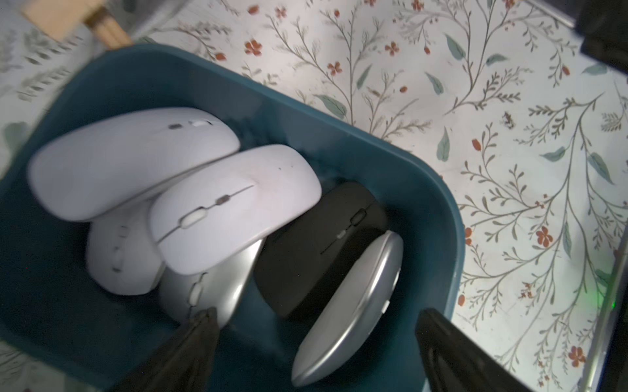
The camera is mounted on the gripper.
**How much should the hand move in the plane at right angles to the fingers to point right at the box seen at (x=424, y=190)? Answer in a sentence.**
The sideways and vertical offset from the gripper's axis to the box is 0.066 m to the right and 0.031 m up.

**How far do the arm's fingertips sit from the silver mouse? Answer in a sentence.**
Measured at the fingertips, my distance to the silver mouse is 0.038 m.

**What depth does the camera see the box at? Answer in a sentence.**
The z-distance from the camera to the box is 0.132 m.

